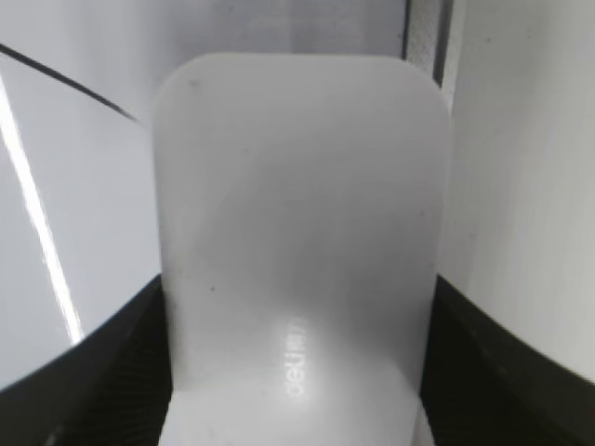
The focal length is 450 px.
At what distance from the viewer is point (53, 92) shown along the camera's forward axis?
0.534ft

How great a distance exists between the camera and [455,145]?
0.568 ft

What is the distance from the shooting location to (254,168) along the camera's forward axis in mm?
98

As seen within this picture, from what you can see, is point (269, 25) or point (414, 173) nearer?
point (414, 173)

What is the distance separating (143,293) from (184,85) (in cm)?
4.7

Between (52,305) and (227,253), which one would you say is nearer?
(227,253)

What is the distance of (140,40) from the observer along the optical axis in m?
0.154

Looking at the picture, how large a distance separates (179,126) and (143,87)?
0.248ft

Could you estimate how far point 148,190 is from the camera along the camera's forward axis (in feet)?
0.584

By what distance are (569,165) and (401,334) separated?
11.4 centimetres

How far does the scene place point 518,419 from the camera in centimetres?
6.6

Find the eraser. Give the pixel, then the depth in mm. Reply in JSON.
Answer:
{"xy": [297, 233], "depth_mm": 102}

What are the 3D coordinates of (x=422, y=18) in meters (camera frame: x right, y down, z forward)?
(0.039, -0.060, 0.148)

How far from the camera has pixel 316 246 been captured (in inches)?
4.03

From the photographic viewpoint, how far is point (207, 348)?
0.358ft

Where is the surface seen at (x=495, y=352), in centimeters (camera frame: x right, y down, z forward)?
(3.5, 2.6, 8.1)

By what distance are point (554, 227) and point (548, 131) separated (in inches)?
1.65

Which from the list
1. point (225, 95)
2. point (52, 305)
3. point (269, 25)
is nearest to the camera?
point (225, 95)
